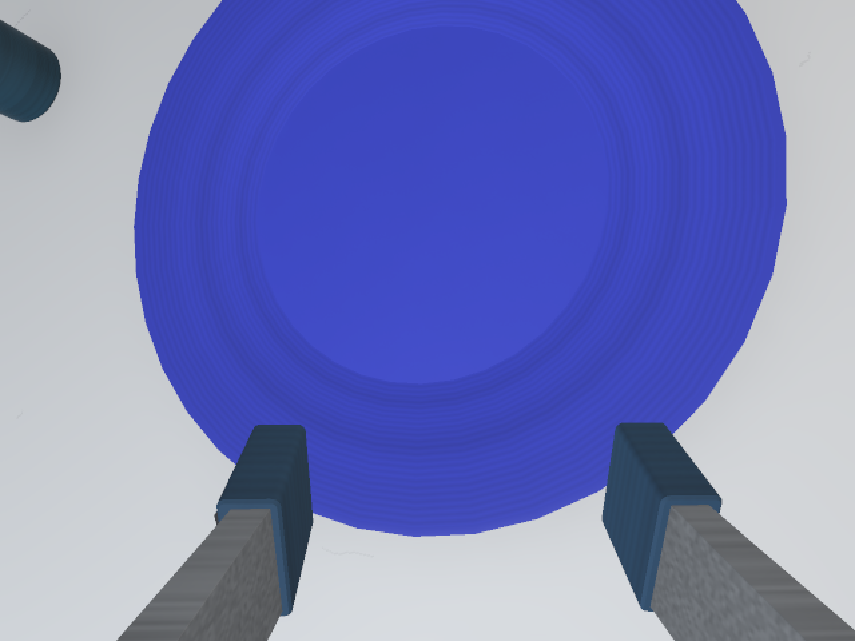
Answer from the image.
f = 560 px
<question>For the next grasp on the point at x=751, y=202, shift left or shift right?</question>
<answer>Right, as far as I can tell.</answer>
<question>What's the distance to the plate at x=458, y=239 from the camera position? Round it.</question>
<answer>Looks like 9 inches.</answer>
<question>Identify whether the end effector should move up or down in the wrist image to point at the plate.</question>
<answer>Go up.</answer>
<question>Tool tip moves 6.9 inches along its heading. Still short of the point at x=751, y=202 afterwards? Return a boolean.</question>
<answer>false</answer>
